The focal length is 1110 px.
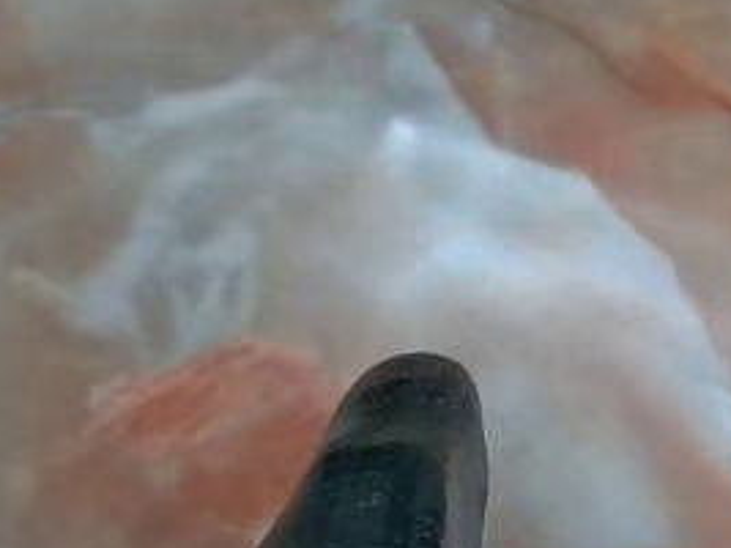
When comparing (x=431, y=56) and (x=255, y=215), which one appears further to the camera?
(x=431, y=56)

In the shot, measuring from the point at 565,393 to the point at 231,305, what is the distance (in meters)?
0.063

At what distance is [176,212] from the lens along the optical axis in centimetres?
22.3

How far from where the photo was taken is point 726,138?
0.221 m

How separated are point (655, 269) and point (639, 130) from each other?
0.043 meters

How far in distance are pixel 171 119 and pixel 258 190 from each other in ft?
0.112

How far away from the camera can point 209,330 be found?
19.8 centimetres

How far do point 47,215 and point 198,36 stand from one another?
0.067 metres

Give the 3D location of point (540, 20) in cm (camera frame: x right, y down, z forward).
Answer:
(4.2, -6.1, 26.1)

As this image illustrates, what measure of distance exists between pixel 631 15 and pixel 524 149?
0.191 feet

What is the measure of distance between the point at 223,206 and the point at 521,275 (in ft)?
0.205

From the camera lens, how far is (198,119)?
245 millimetres

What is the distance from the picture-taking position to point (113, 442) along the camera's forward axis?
0.182 metres

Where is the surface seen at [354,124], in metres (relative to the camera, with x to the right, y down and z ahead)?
(-0.002, -0.032, 0.238)

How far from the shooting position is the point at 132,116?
24.9 cm

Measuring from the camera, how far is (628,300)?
190mm

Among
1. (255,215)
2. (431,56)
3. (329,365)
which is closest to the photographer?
(329,365)

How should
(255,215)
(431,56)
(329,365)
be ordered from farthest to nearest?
(431,56), (255,215), (329,365)

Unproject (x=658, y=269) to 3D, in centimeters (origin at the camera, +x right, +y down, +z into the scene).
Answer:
(5.3, -0.1, 19.5)

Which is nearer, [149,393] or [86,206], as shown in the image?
[149,393]

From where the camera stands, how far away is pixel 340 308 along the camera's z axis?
198 mm

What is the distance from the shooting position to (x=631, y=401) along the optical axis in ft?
0.571

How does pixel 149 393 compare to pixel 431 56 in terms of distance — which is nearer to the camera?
pixel 149 393
